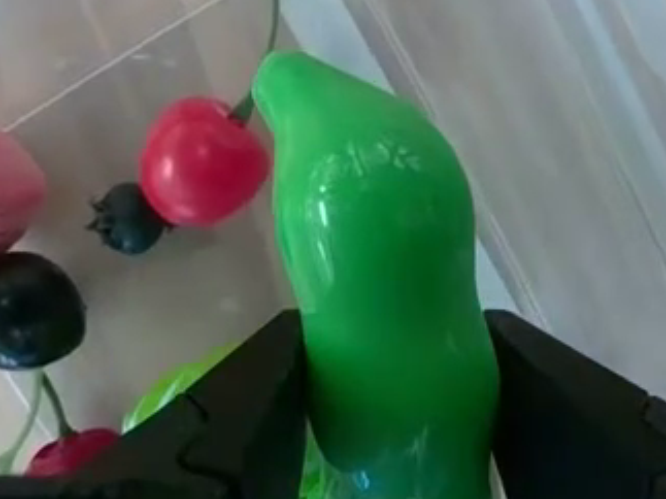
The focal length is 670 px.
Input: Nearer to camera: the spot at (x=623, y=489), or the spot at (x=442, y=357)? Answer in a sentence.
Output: The spot at (x=623, y=489) is closer.
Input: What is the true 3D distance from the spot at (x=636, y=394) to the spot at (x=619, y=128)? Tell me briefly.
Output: About 8.2 cm apart.
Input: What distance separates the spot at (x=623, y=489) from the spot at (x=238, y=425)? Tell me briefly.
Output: About 3.8 cm.
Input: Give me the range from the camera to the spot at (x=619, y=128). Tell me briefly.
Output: 14.0 cm.
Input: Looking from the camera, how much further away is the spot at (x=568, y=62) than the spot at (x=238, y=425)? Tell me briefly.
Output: 7.0 cm more distance.
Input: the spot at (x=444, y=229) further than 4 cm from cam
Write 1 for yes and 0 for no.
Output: 1
